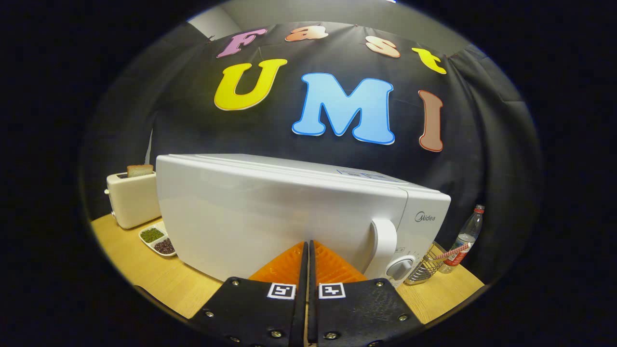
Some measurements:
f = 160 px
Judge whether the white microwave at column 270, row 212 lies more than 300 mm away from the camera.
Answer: No.
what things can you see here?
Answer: there's a microwave, a toaster with bread in it, a small divided dish, a bottle, a wire whisk-like item and some colorful letters on a black curtain.
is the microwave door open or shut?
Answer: the microwave door is shut.
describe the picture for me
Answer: a gripper with orange fingers is right in front of a white appliance on a wooden table, with a dark curtain and big colorful letters behind it.
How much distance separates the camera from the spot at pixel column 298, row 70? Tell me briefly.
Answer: Maybe 464 mm.
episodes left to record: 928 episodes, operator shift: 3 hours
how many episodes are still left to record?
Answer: there are 928 episodes left to record.
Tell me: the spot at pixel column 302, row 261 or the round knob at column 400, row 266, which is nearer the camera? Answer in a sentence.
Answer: It looks like the spot at pixel column 302, row 261 is nearer.
